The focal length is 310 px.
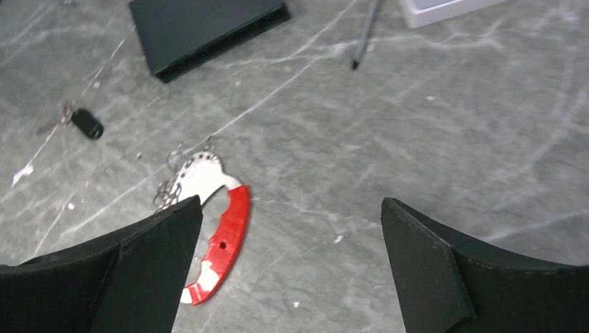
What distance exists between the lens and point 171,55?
1.064 feet

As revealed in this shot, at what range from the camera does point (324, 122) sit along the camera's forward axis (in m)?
0.299

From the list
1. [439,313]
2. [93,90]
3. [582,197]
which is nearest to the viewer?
[439,313]

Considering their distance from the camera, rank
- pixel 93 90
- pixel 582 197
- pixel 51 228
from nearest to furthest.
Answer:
pixel 582 197 < pixel 51 228 < pixel 93 90

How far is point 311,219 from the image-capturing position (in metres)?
0.283

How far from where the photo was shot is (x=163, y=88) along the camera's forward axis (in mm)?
348

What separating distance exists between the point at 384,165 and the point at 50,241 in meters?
0.359

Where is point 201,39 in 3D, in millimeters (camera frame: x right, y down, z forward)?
(-95, -131, 320)

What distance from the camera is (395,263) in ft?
0.413

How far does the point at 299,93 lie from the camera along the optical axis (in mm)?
311

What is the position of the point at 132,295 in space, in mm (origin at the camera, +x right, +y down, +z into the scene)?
(-47, 38, 91)

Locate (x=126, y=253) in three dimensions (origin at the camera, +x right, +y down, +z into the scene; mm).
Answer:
(-47, 24, 88)

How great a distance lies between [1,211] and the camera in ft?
1.190

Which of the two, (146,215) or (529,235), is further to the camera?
(146,215)

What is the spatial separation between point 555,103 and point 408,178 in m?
0.140

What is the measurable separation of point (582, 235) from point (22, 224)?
1.780ft

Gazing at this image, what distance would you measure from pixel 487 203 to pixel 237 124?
241mm

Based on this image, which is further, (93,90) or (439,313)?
(93,90)

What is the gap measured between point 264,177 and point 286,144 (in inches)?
1.52

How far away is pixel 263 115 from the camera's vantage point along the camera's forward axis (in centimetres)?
31.5

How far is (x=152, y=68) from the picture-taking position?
1.070 ft

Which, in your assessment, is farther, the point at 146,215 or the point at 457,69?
the point at 146,215

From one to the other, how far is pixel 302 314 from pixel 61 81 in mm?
388
